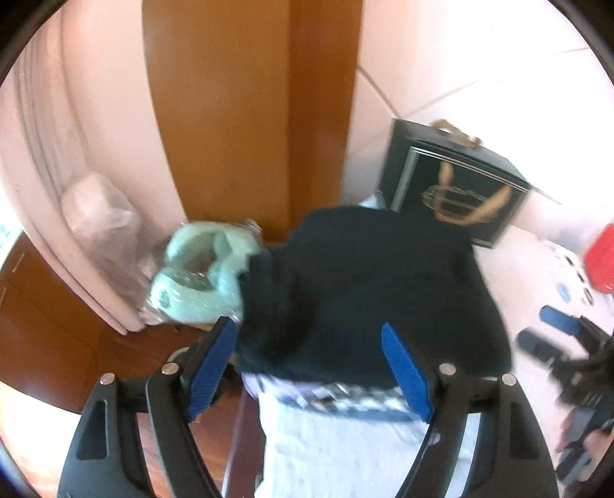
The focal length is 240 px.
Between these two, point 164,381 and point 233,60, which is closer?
point 164,381

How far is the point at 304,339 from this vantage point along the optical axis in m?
0.18

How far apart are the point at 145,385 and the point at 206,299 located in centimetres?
41.5

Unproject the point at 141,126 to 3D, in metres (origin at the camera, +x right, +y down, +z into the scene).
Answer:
(-0.515, -0.412, 0.525)

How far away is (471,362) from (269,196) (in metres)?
0.49

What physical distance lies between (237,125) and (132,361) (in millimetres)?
1212

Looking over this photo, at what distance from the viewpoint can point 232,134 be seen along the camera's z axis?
16.18 inches

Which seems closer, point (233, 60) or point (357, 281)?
point (357, 281)

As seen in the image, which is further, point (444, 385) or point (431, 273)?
point (431, 273)

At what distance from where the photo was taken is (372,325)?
0.18 meters

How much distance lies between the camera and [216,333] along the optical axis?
9.3 centimetres

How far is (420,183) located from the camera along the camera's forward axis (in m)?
0.33

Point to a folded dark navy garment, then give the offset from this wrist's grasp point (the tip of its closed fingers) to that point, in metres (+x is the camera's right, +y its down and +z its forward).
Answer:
[365, 287], offset (0.054, -0.007, 0.071)

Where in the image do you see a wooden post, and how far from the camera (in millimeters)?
(250, 115), 377 millimeters

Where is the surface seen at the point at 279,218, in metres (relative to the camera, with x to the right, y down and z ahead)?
(-0.061, -0.094, 0.573)

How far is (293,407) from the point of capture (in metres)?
0.23

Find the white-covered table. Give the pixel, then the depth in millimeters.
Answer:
(345,452), 195 millimeters

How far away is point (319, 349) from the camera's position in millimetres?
177

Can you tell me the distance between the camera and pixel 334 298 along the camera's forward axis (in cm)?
20.4

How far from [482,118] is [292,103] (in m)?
0.48
